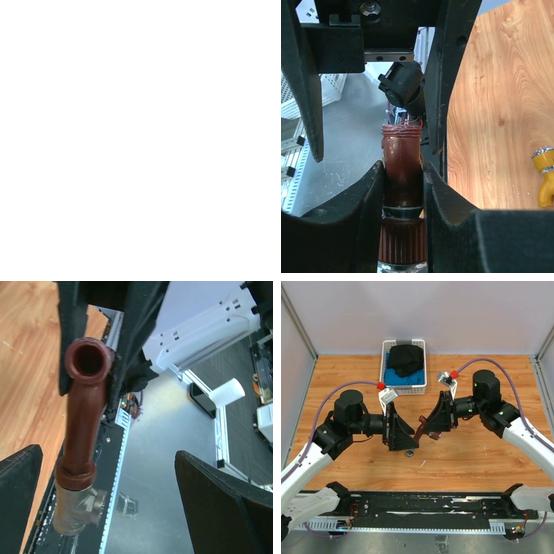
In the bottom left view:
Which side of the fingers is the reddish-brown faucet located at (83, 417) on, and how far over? Left 1.2 cm.
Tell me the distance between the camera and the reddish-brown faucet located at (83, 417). 13.0 cm.
